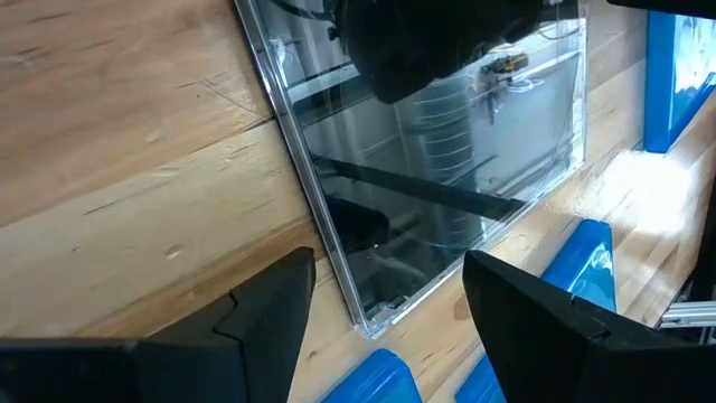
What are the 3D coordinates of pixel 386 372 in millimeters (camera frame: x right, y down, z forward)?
(10, 64, 138)

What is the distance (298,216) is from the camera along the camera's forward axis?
0.107 m

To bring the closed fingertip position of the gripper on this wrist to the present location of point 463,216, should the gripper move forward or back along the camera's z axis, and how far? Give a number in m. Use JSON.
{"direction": "forward", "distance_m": 0.051}

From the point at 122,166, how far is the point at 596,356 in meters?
0.096

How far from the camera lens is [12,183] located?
0.221ft

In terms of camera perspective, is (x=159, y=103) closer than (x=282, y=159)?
Yes

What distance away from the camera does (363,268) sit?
0.128 meters

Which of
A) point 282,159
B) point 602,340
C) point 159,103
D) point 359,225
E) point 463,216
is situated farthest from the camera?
point 463,216

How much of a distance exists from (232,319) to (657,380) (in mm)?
64

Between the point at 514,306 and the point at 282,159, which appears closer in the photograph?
the point at 514,306

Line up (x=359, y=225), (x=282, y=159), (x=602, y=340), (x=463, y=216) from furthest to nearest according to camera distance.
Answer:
(x=463, y=216) > (x=359, y=225) > (x=282, y=159) > (x=602, y=340)

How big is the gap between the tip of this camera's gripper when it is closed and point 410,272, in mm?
37

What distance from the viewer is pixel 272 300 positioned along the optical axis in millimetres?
73

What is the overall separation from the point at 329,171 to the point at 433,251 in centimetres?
6.4

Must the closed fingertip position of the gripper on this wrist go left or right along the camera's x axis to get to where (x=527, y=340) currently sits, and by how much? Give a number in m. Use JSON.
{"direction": "right", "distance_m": 0.024}

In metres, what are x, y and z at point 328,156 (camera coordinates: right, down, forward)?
(-0.010, -0.015, 0.109)

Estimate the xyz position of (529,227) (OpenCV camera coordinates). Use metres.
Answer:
(0.094, 0.013, 0.200)

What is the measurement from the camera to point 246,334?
0.060 metres

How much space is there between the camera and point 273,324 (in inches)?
2.84

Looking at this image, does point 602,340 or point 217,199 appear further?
point 217,199

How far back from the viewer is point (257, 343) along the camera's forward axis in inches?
2.53

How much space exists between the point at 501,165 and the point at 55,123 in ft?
0.535

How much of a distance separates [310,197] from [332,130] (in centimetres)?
2.1

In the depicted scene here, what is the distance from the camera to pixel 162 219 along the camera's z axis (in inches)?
3.32

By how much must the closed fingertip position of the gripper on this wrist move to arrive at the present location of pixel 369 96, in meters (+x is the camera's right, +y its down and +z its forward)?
(-0.007, -0.053, 0.006)

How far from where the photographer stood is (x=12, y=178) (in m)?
0.067
